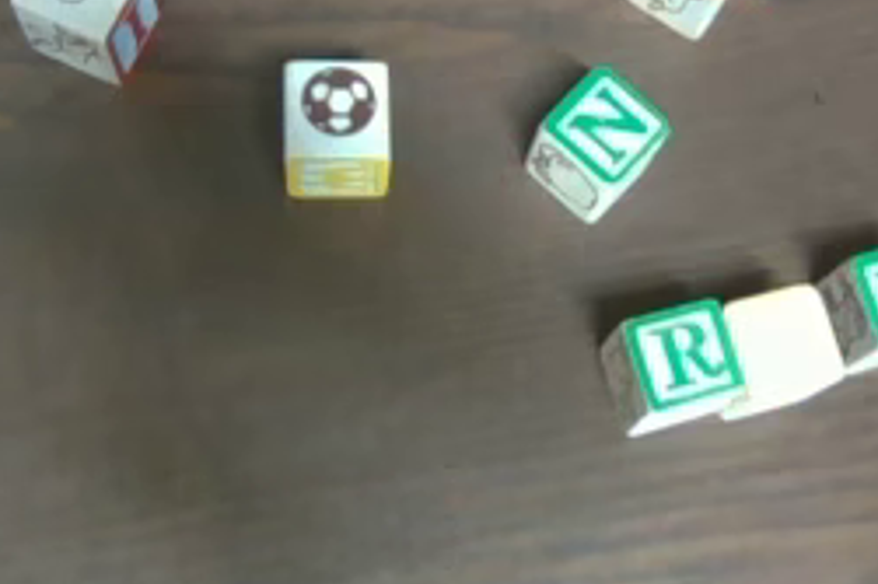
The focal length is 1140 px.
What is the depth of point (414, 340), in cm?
34.5
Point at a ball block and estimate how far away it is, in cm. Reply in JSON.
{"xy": [330, 89], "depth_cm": 32.5}
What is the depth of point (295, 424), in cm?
33.7
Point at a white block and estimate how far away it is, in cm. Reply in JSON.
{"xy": [82, 1], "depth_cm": 32.3}
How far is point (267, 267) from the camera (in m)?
0.345
